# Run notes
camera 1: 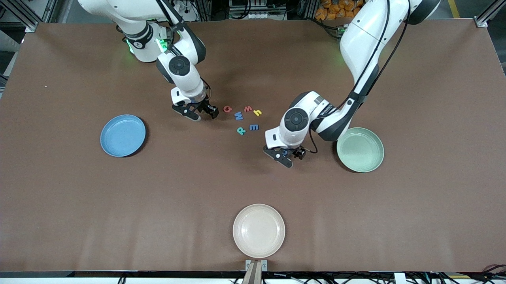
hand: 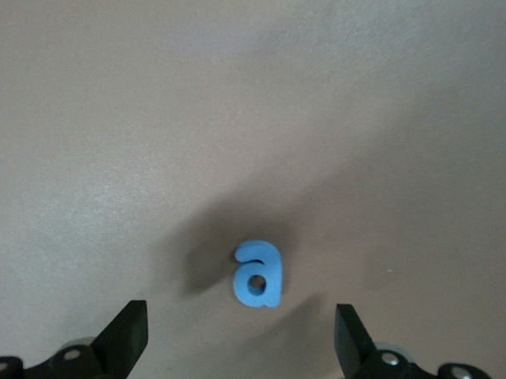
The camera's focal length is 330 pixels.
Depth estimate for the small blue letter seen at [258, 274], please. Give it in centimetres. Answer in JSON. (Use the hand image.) {"answer_cm": 16.6}
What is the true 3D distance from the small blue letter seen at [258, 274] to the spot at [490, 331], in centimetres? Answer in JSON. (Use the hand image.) {"answer_cm": 13.0}
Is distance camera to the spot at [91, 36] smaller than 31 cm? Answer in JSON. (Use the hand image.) {"answer": true}
